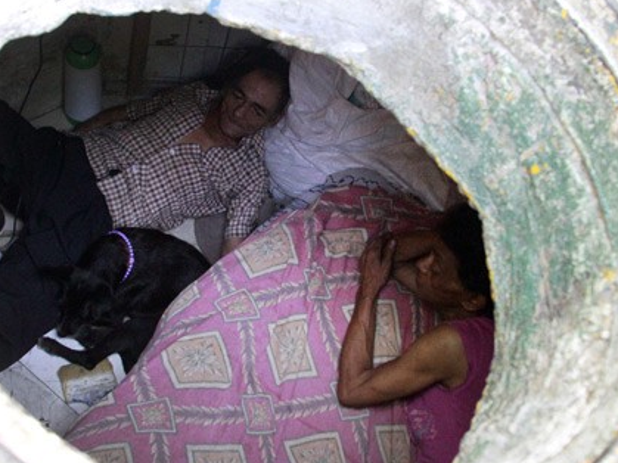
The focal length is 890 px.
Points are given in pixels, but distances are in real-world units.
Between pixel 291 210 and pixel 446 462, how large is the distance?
1288mm

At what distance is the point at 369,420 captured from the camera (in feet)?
10.2

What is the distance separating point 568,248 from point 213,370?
1.54 m

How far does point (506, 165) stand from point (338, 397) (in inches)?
45.5

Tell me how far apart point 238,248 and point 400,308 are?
0.68 m

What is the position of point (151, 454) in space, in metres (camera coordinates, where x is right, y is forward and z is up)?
(-0.54, 3.02, -0.76)

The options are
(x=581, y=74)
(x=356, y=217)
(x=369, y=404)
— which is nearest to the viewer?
(x=581, y=74)

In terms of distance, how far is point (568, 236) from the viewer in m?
2.11

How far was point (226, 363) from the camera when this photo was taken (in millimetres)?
3240

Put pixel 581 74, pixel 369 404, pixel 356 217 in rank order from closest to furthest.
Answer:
pixel 581 74 → pixel 369 404 → pixel 356 217

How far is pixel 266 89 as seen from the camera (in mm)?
3493

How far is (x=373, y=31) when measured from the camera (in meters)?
2.27

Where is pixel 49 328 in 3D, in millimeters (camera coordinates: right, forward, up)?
(-1007, 3423, -375)

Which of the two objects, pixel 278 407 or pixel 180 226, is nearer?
pixel 278 407

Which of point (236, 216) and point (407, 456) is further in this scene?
point (236, 216)

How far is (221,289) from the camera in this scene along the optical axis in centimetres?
338

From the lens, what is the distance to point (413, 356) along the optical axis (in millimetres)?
2807

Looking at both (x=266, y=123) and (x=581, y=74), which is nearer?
(x=581, y=74)

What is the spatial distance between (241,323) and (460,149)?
4.13 feet

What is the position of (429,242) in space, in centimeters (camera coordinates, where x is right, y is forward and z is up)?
(44, 328, -4)

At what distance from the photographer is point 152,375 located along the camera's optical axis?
3.19m

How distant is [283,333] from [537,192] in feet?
4.47

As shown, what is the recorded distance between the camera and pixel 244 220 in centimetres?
370
